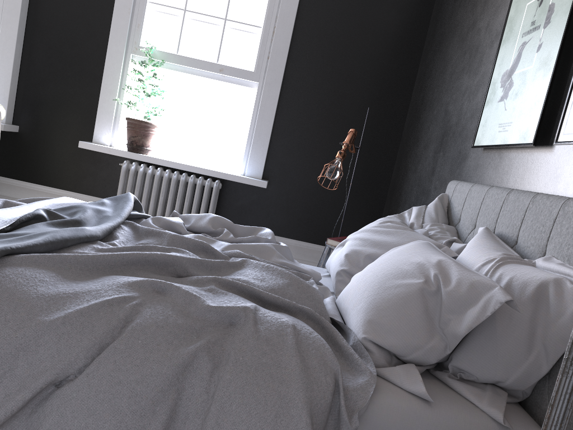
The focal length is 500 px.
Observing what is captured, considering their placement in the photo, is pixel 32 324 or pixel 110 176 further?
pixel 110 176

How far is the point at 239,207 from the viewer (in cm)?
551

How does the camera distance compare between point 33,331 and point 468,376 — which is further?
point 468,376

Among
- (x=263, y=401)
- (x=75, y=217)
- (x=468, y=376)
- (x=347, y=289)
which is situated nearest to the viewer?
(x=263, y=401)

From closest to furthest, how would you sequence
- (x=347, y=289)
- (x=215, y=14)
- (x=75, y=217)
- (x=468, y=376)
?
(x=468, y=376) < (x=347, y=289) < (x=75, y=217) < (x=215, y=14)

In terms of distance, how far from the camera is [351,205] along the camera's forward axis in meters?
5.51

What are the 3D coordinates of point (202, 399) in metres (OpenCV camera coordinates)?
(-0.24, 0.50, 1.41)

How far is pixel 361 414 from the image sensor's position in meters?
1.46

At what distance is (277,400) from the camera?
4.57 ft

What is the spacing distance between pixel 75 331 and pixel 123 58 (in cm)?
437

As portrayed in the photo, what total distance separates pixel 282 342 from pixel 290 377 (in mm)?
126

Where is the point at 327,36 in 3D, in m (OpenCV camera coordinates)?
(0.43, -1.99, 5.26)

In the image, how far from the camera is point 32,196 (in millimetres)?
5477

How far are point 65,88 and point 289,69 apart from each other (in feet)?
7.92

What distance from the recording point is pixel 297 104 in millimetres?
5356

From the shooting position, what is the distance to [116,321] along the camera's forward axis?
1505mm

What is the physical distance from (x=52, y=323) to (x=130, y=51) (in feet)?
14.4

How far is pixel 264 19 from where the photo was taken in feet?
16.9

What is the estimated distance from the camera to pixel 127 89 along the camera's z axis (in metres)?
5.08

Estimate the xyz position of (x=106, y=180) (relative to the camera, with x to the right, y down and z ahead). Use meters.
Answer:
(-1.99, -0.50, 5.47)

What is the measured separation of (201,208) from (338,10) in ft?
8.30

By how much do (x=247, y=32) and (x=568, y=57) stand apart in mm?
3568
